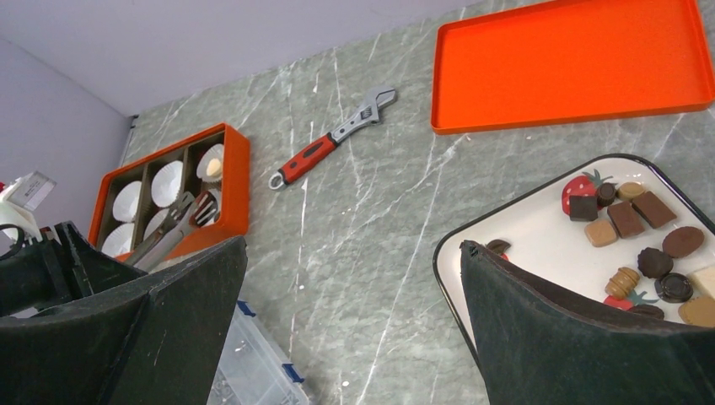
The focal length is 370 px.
### gap between jaw tips and the strawberry tray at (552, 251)? Answer in centimeters. Leave out the unit.
34.1

### Need the left-right offset of the chocolate at (648, 206) wrt the fingertips. Answer in centimeters.
30.0 to the right

### gripper pushed 10 cm where it points... still short of the chocolate at (648, 206)? Yes or no?
Yes

